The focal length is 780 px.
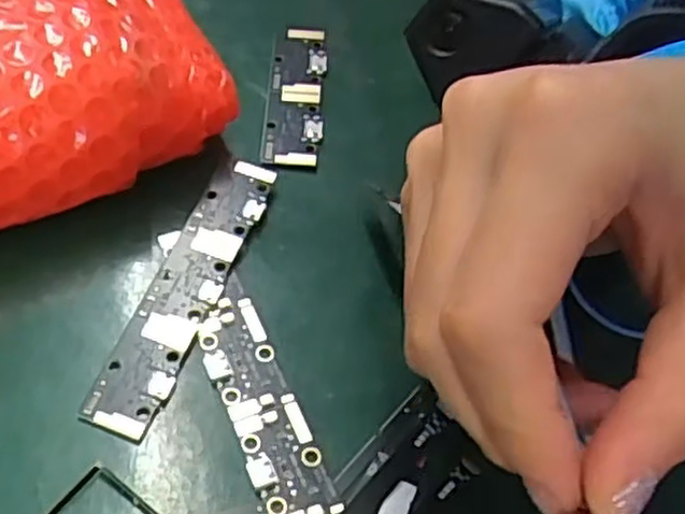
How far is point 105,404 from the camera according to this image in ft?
0.738

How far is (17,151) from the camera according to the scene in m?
0.228

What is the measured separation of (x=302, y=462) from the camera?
0.226 meters

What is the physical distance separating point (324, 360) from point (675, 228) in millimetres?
123

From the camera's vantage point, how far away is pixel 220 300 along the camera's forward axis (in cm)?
25.3

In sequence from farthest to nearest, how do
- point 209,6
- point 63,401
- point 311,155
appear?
point 209,6 → point 311,155 → point 63,401

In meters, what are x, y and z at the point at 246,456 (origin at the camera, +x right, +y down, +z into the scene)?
(-0.029, 0.059, 0.225)

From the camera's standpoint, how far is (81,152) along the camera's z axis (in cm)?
24.0

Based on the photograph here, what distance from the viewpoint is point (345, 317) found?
0.261 m

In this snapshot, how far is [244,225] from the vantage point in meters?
0.271

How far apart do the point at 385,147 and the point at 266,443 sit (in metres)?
0.129

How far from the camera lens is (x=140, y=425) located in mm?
224

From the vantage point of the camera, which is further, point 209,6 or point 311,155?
point 209,6

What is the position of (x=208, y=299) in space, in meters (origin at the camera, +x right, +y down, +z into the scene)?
(-0.045, 0.014, 0.252)

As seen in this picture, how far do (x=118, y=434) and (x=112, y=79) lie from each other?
0.111 meters

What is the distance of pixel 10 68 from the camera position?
9.04 inches

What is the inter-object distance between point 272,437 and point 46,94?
4.91 inches

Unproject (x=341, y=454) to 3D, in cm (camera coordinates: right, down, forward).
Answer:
(-0.1, 5.8, 23.0)

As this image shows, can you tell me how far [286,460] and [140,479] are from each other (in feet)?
0.140

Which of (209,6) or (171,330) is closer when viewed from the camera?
(171,330)

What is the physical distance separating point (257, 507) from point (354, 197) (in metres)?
0.122

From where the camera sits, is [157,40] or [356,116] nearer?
[157,40]

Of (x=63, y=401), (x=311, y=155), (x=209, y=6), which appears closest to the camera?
(x=63, y=401)
